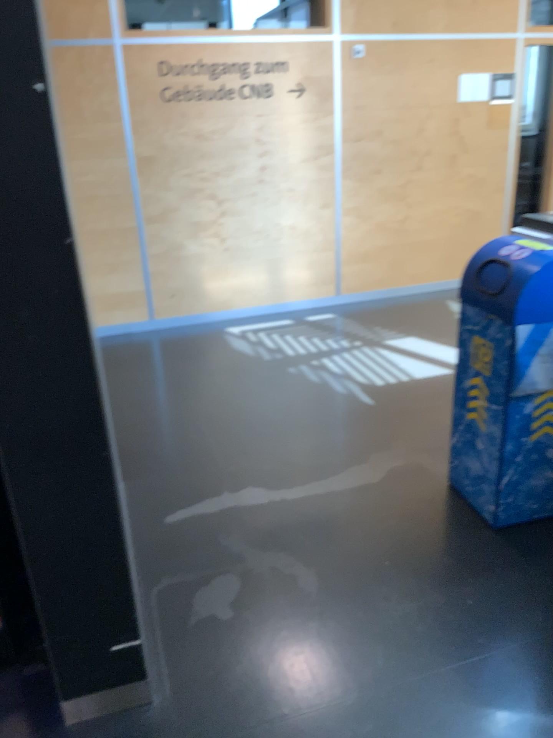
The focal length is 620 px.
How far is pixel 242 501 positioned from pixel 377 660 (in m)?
0.99

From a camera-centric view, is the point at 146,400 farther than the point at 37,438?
Yes

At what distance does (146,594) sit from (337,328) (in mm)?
3114

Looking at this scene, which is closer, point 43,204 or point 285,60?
point 43,204

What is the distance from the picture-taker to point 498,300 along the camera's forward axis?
2213 millimetres

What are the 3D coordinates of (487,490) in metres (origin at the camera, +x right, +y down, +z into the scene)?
(0.83, 0.51, 2.44)

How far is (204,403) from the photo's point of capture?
12.0ft

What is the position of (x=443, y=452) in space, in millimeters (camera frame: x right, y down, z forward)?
(823, 448, 3035)

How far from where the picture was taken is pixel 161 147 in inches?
181

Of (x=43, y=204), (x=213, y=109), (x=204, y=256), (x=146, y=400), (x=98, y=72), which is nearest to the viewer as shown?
(x=43, y=204)

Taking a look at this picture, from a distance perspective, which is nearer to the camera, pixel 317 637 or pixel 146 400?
pixel 317 637

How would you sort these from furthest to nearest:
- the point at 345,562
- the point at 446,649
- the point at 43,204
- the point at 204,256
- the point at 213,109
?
the point at 204,256 → the point at 213,109 → the point at 345,562 → the point at 446,649 → the point at 43,204

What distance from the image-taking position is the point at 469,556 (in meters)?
2.32

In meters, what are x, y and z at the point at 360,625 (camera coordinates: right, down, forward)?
(0.28, 0.87, 2.03)

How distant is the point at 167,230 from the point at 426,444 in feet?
9.02

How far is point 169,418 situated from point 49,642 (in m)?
1.91

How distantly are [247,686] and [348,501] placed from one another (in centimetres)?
100

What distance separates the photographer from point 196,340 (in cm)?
477

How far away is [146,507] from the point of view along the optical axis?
271cm

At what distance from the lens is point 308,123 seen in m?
4.88

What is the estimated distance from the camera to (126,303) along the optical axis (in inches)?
195

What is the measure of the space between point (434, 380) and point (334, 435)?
0.96 m

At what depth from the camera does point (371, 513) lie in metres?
2.60
